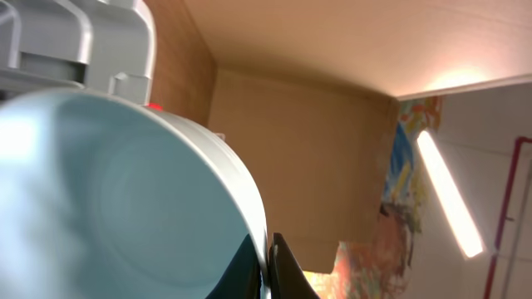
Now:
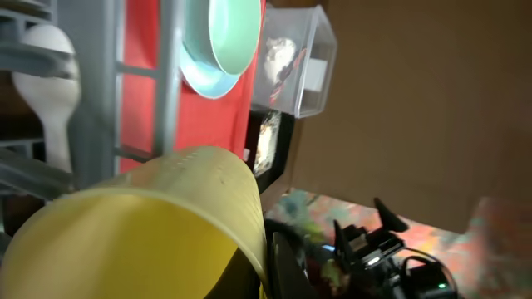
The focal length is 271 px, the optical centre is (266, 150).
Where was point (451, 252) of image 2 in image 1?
[328, 276]
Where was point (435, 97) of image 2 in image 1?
[304, 166]
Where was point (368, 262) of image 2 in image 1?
out of view
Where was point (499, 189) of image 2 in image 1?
[351, 234]
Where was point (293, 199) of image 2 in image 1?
hidden
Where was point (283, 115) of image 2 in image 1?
hidden
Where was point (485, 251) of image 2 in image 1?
[350, 269]
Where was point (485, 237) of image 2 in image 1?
[349, 258]
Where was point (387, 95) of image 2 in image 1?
[268, 164]
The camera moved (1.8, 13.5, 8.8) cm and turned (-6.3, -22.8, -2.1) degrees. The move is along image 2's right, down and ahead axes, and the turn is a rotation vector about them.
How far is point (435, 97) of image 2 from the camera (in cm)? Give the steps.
Same point in image 1: (304, 166)
Lens distortion: small
Without the rotation = (304, 166) rotated by (6.3, 22.8, 2.1) degrees = (427, 140)
Shift in y = 140 - 97 = 43 px
Pixels from centre = 140 - 150 = -10 px
Depth = (focal length * move down - pixels from centre * move ahead) / shift = (271 * 13.5 - (-10) * 8.8) / 43 = (3658.5 - (-88)) / 43 = 3746.5 / 43 = 87.1 cm
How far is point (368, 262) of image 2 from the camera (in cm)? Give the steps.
Same point in image 1: out of view, so can't triangulate
Depth ≈ 49.3 cm
